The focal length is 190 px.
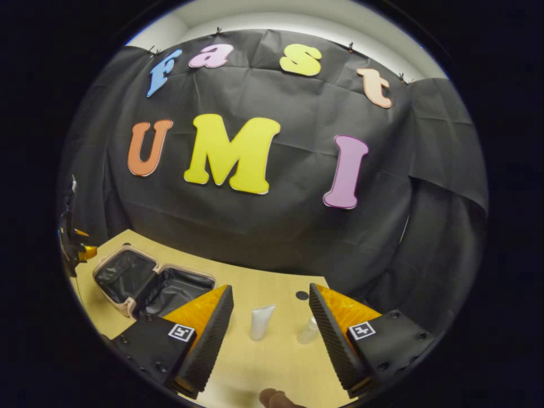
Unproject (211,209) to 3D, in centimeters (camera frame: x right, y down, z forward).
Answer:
(-24.2, 2.0, 72.4)

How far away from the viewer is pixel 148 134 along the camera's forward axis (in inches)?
25.09

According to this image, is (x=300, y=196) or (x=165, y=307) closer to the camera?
(x=165, y=307)

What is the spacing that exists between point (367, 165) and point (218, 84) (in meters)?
0.741

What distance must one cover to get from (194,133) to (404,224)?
1.081m

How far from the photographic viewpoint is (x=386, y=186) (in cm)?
72.3

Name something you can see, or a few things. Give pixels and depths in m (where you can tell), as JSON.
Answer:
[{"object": "tube", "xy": [260, 322], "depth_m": 0.347}, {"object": "bottle", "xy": [307, 330]}]

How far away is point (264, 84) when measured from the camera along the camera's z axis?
0.628 m

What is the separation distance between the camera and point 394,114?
633mm

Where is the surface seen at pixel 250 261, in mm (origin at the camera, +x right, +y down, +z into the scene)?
(-93, 285, 782)

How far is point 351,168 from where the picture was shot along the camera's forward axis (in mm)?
683

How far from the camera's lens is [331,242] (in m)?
0.761

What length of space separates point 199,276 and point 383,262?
0.873m

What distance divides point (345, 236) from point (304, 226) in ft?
0.654

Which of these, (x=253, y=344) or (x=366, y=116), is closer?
(x=253, y=344)

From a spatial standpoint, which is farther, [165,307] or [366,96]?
[366,96]

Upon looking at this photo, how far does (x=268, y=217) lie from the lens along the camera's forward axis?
28.44 inches

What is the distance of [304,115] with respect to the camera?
2.127 feet
